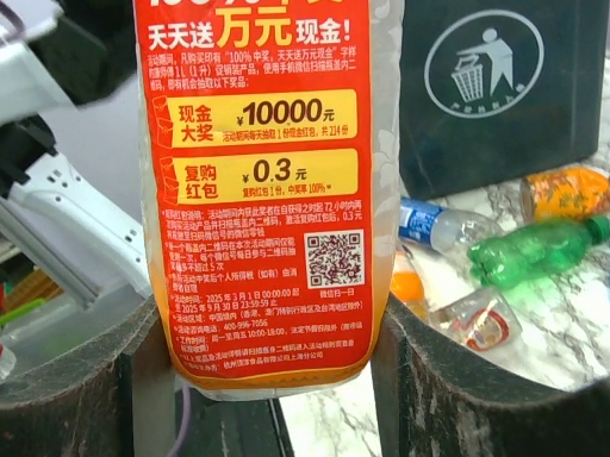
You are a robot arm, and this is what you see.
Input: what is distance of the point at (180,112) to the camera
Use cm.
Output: around 9.8 centimeters
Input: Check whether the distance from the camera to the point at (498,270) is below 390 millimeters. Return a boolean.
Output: false
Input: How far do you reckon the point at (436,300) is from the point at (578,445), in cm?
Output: around 55.0 centimeters
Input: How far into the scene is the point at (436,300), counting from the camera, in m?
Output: around 0.568 meters
